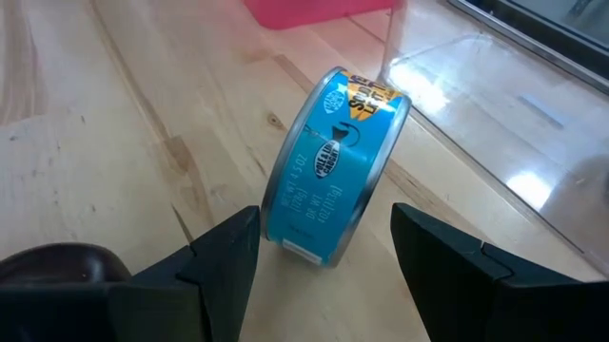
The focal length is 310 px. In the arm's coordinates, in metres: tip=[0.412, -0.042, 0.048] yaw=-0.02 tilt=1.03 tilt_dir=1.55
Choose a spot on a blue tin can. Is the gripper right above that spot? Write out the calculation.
Blue tin can: at (332, 185)
Spot straight below the gripper: (333, 220)
Error right in the picture ≈ -0.001 m
Error up in the picture ≈ 0.007 m
Picture right, in the arm's axes = (cos(yaw), sin(yaw)) = (cos(-0.02), sin(-0.02)) = (1.000, -0.020)
Picture up, in the arm's axes = (-sin(yaw), cos(yaw)) = (0.020, 1.000)
Move = error right × picture right + error up × picture up = -0.001 × (1.000, -0.020) + 0.007 × (0.020, 1.000) = (-0.001, 0.007) m
New position = tip + move = (0.412, -0.042) + (-0.001, 0.007) = (0.411, -0.035) m
Length of the move = √((-0.001)² + 0.007²) = 0.007 m
Lined up (within 0.02 m)? 0.007 < 0.02, so yes
